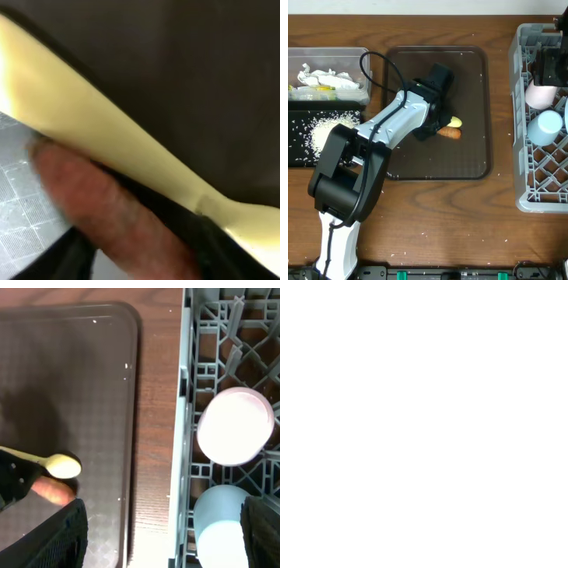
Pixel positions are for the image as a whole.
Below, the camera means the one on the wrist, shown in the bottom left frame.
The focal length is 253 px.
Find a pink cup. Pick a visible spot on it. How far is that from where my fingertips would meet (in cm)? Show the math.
Where the fingertips would meet: at (158, 519), depth ≈ 9.5 cm
Pink cup: at (235, 427), depth ≈ 21.0 cm
Ahead = object depth - fingertip depth = 21.0 - 9.5 = 11.5 cm
Right of the fingertips ≈ 6.3 cm
Down from the fingertips ≈ -3.4 cm
Distance = √(ahead² + right² + down²) = √(11.5² + 6.3² + (-3.4)²) = 13.5 cm
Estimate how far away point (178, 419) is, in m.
0.251
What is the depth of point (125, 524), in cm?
34.8
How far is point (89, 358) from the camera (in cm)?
38.0
